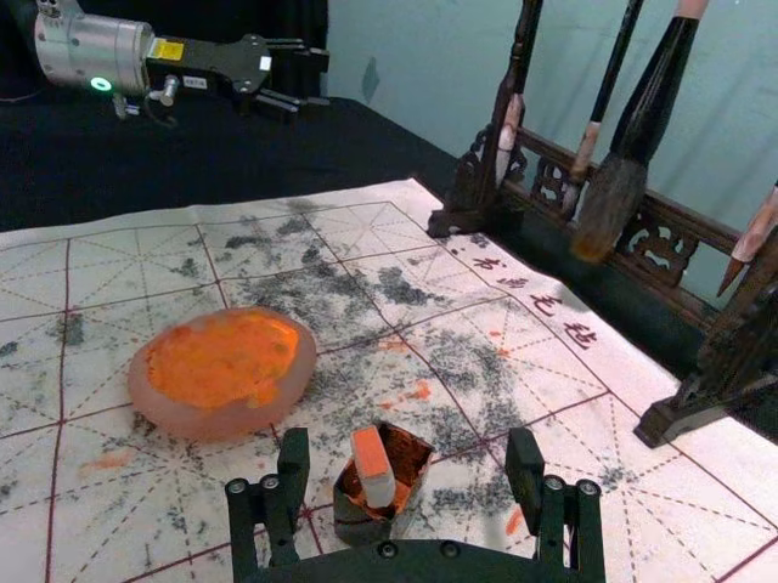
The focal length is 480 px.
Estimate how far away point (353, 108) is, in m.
0.824
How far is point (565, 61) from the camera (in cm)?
47.7
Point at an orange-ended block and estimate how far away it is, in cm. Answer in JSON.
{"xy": [373, 465], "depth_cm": 15.4}
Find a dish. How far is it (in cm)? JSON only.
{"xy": [225, 372], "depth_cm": 26.4}
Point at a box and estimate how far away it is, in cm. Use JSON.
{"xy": [413, 457], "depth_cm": 20.4}
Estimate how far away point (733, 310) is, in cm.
24.8
